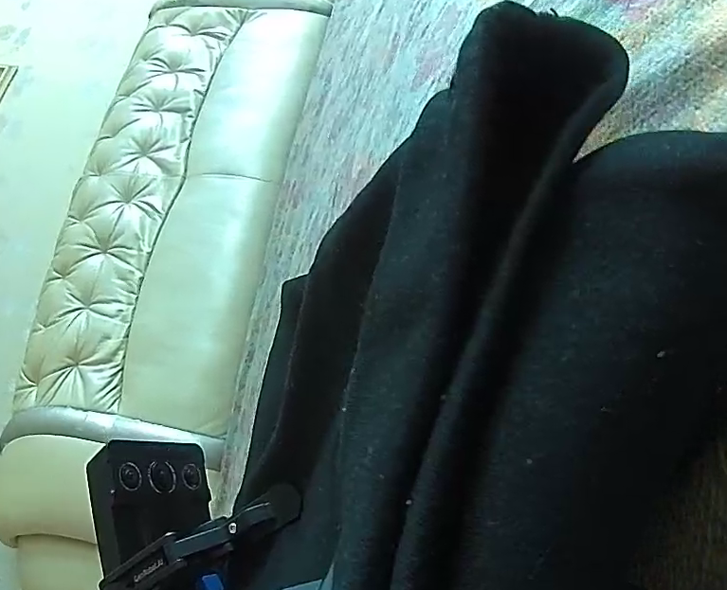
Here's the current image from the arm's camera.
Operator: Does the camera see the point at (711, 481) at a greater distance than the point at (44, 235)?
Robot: No.
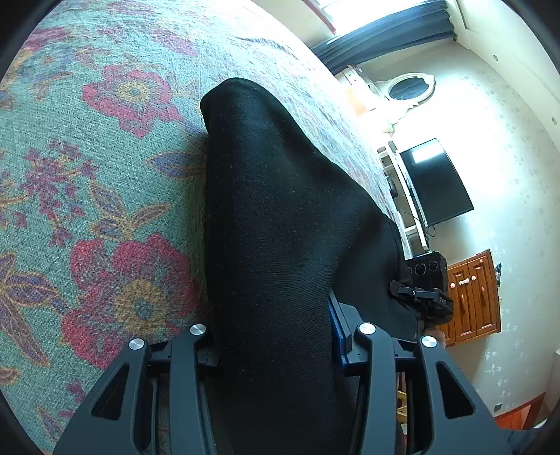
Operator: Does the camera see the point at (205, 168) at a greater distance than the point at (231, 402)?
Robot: Yes.
